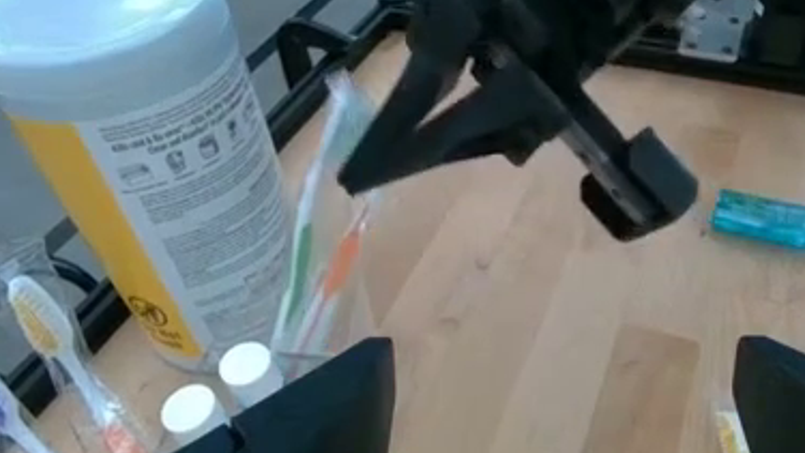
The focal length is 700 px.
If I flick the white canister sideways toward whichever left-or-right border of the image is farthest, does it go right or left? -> right
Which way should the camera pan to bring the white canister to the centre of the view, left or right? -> left
